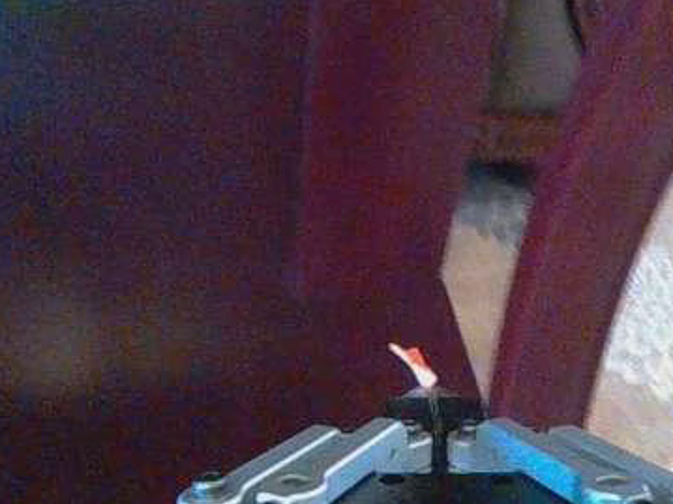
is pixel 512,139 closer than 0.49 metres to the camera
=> no
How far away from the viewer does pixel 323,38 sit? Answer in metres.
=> Approximately 0.716 metres.
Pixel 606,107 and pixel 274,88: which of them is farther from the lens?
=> Pixel 274,88 lies farther out.
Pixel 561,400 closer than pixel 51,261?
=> yes
